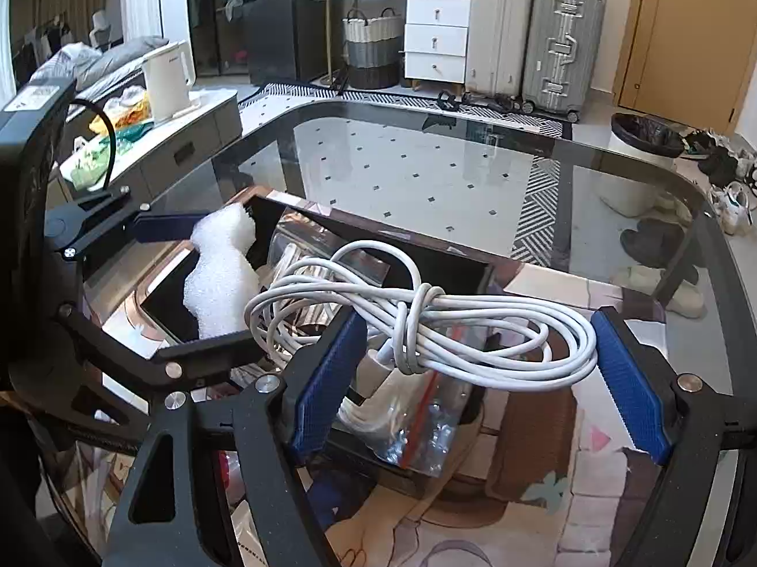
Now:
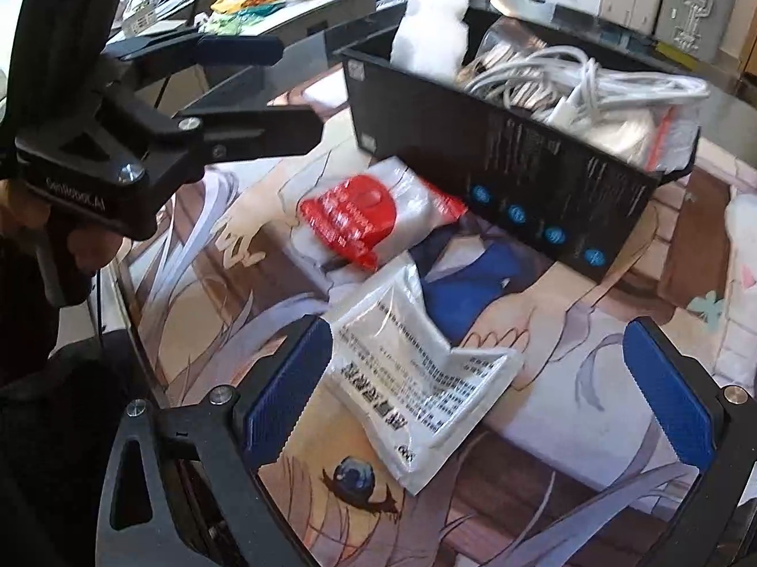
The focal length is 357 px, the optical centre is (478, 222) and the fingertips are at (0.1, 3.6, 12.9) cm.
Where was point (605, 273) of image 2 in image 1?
[427, 487]
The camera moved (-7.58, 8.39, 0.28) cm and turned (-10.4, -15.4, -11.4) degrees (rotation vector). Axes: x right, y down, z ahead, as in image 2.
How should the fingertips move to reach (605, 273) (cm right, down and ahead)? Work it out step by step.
Match in image 1: (427, 487)
Lens distortion: too large to triangulate
Depth by eye ≈ 16.8 cm
Right of the camera ≈ 6.3 cm
Down from the camera ≈ 2.5 cm
Offset = (right, down, depth) - fingertips = (6.3, 2.5, 16.8) - (0.1, 3.6, 12.9) = (6.2, -1.1, 3.9) cm
If I closed now, would that point be between the fingertips? no
